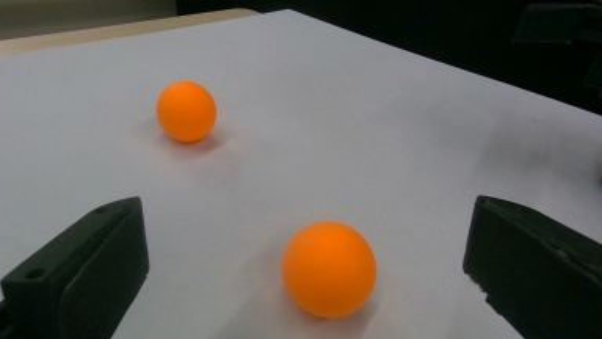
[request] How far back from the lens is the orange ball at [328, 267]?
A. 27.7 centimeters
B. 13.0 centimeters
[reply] B
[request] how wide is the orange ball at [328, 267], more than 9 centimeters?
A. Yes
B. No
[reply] B
